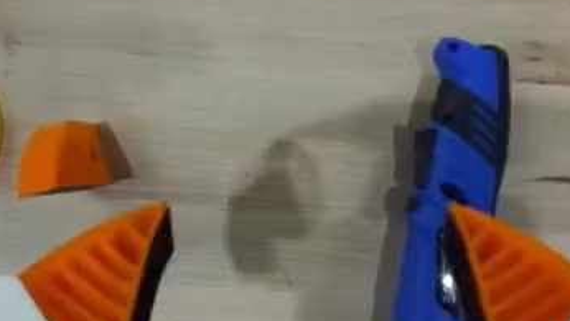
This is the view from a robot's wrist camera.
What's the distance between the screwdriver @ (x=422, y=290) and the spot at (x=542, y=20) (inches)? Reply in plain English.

That's roughly 7.4 inches.

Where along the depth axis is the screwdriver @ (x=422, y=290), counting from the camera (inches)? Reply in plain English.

The screwdriver @ (x=422, y=290) sits about 13.4 inches away.

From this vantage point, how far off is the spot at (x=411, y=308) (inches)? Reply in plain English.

Depth: 13.5 inches.

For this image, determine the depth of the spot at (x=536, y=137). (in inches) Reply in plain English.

The spot at (x=536, y=137) sits about 15.0 inches away.

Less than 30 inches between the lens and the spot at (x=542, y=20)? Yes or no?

Yes.

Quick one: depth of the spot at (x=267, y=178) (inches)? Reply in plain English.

Somewhere near 15.1 inches.

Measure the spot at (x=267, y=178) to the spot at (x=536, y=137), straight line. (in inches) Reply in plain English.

The distance is about 6.8 inches.

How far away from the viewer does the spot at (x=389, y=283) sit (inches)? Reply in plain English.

15.1 inches from the camera.

